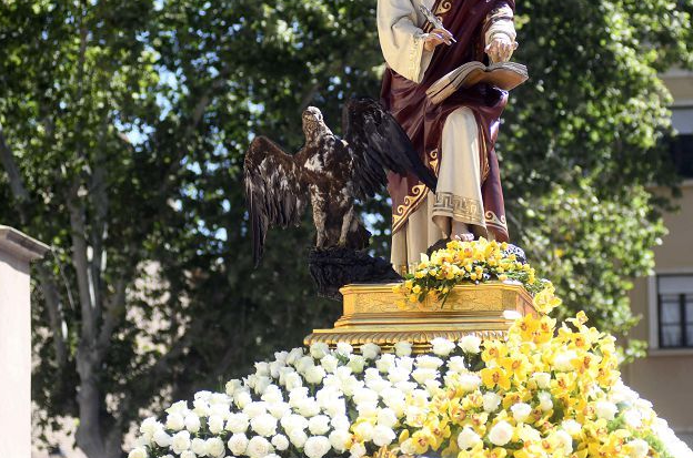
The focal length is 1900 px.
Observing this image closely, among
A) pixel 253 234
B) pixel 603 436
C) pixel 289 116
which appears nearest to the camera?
pixel 603 436

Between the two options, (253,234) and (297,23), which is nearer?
(253,234)

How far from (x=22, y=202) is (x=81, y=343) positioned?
220 centimetres

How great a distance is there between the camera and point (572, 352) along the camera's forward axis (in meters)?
9.16

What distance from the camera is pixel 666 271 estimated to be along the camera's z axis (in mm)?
39443

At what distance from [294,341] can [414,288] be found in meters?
14.4

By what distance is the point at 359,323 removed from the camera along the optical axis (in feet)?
36.5

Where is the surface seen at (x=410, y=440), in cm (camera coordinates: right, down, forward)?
(30, 99, 887)

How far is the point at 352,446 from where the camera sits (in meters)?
9.10

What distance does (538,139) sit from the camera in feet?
85.2

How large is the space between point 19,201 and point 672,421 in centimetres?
1673

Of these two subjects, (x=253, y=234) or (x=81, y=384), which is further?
(x=81, y=384)

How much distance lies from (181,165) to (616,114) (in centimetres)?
630

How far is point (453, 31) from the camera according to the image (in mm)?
12049

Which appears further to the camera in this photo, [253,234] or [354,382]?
[253,234]

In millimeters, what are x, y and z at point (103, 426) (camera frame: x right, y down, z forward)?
(-3412, 2783, 26924)

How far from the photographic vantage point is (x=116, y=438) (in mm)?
26461

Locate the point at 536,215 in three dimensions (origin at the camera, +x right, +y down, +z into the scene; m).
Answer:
(2.58, -0.18, 25.70)

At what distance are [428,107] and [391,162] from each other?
0.65 meters

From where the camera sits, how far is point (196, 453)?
30.7 feet

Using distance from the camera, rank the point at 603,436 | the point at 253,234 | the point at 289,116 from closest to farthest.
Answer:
the point at 603,436, the point at 253,234, the point at 289,116

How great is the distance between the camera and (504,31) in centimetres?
1170

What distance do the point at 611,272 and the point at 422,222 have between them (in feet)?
51.9
